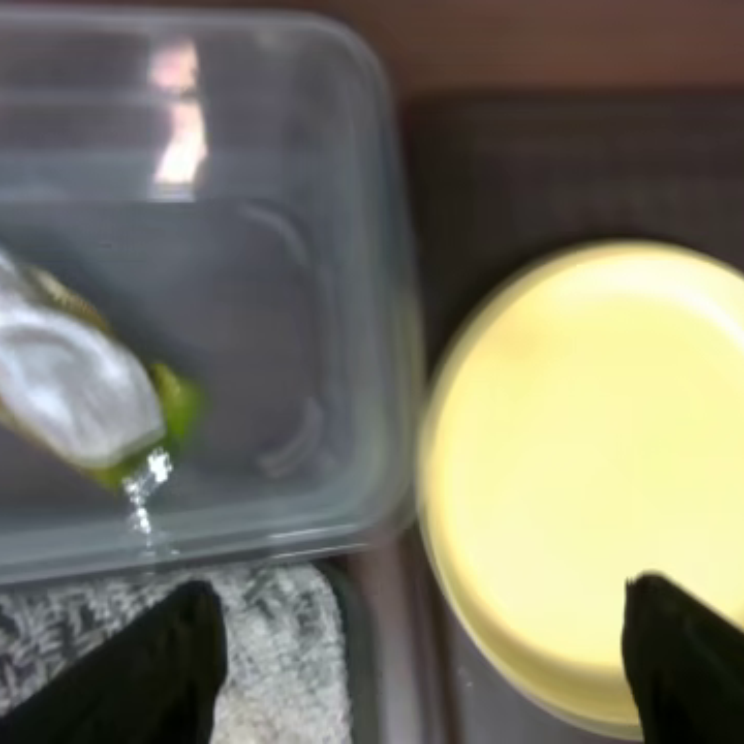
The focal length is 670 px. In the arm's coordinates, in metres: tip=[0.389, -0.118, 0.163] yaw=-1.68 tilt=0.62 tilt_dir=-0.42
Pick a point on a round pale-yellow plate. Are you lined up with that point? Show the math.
Round pale-yellow plate: pixel (643, 445)
Going straight down, the gripper lands at: (321, 514)
Error right in the picture: about 0.133 m
Error up in the picture: about 0.027 m
Picture right, in the arm's axes = (cos(yaw), sin(yaw)) = (cos(-1.68), sin(-1.68)) = (-0.109, -0.994)
Picture up, in the arm's axes = (-sin(yaw), cos(yaw)) = (0.994, -0.109)
Move = error right * picture right + error up * picture up = 0.133 * (-0.109, -0.994) + 0.027 * (0.994, -0.109) = (0.012, -0.135) m
New position = tip + move = (0.389, -0.118) + (0.012, -0.135) = (0.401, -0.253) m
Length of the move = sqrt(0.012^2 + (-0.135)^2) = 0.136 m
Lined up (within 0.02 m)? 0.136 >= 0.02, so no
